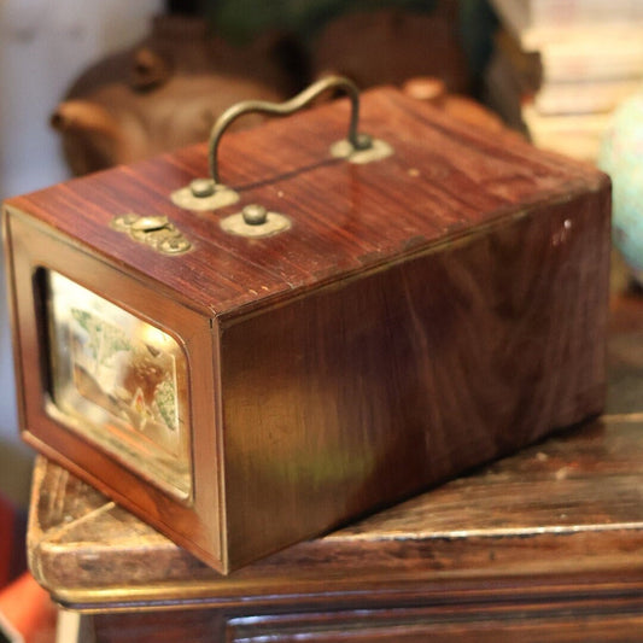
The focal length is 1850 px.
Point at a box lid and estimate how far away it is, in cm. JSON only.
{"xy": [317, 199], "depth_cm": 87.4}
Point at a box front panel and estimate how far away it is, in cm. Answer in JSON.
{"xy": [116, 381], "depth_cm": 85.9}
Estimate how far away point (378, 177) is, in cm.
89.9
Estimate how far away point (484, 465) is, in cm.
90.8
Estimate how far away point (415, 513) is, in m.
0.874
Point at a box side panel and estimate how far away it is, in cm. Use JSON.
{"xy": [414, 373], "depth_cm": 84.9}
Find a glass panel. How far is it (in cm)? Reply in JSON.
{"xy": [120, 383], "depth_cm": 85.7}
